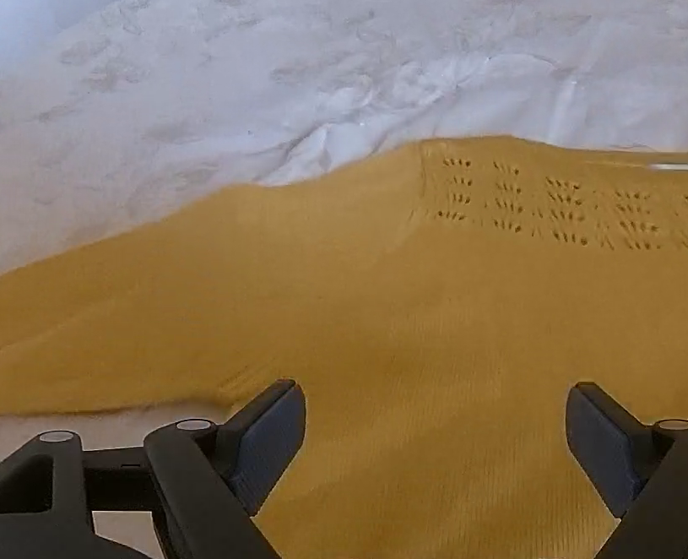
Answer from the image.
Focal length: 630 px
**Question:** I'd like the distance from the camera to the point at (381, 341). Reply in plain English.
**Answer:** Its depth is about 24 cm.

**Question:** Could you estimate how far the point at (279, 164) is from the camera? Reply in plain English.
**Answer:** It's 35 cm away.

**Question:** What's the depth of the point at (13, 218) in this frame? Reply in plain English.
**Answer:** The camera is 41 cm from the point at (13, 218).

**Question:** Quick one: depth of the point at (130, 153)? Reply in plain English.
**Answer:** The depth is 42 cm.

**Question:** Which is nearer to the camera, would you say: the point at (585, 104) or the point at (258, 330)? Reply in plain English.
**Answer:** That's the point at (258, 330).

